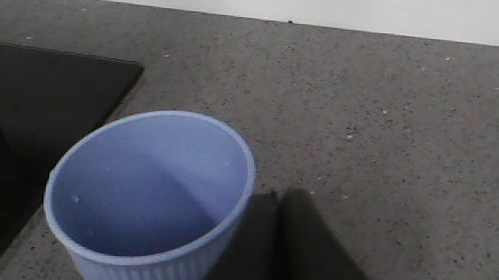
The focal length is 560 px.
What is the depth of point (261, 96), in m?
0.439
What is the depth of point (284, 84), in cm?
45.2
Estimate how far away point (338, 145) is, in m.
0.395
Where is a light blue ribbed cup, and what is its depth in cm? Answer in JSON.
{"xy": [145, 201], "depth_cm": 27.1}
